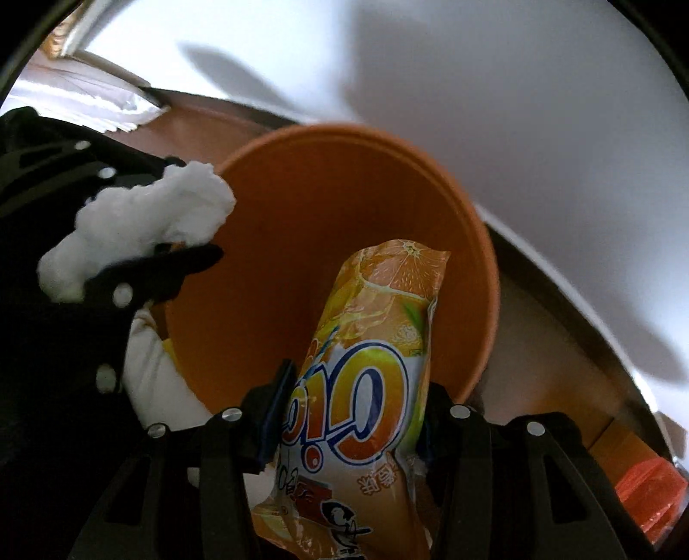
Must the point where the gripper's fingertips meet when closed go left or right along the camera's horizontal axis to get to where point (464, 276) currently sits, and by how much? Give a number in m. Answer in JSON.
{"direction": "right", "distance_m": 0.073}

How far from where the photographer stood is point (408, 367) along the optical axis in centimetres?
8.1

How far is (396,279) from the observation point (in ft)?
0.329

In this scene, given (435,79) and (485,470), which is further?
(435,79)

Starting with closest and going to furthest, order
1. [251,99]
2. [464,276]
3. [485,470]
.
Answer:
[485,470] → [464,276] → [251,99]

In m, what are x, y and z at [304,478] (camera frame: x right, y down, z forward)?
(-0.014, 0.057, 0.070)

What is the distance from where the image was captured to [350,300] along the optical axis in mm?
102

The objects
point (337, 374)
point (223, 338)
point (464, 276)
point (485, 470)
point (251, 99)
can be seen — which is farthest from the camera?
point (251, 99)

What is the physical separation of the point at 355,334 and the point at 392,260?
0.036 meters

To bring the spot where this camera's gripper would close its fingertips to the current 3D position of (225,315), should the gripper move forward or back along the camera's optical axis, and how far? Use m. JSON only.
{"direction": "forward", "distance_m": 0.079}

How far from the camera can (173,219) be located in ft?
0.269

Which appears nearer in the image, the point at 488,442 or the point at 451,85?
the point at 488,442

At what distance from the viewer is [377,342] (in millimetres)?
85

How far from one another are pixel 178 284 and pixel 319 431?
0.255 ft

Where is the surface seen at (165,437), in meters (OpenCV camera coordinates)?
(-0.058, 0.044, 0.061)

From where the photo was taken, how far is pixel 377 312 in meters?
0.092

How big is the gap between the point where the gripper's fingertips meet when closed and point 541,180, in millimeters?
184

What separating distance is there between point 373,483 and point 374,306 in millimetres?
59

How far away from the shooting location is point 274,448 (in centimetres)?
7.9

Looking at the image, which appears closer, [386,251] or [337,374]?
[337,374]

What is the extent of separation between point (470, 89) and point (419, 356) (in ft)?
0.537

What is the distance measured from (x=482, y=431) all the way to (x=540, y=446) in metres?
0.021

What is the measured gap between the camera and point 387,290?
98mm

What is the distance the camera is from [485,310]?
13.7 centimetres

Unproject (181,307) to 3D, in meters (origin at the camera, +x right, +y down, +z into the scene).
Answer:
(-0.130, 0.006, 0.178)

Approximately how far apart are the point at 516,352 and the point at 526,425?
30.5cm

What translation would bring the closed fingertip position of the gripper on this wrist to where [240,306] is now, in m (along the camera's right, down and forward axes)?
(-0.095, -0.030, 0.091)
